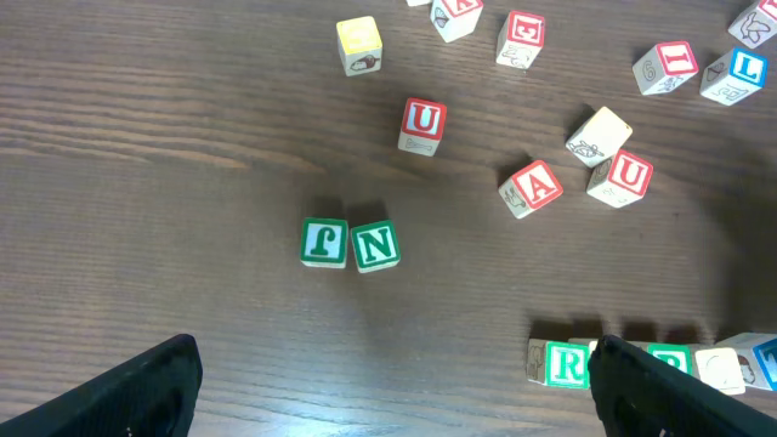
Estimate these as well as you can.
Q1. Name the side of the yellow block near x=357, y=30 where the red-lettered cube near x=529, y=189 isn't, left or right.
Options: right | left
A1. left

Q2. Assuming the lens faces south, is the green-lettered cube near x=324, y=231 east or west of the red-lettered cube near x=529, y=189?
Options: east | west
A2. east

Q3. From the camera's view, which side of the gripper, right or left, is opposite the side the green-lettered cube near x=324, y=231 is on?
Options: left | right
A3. right

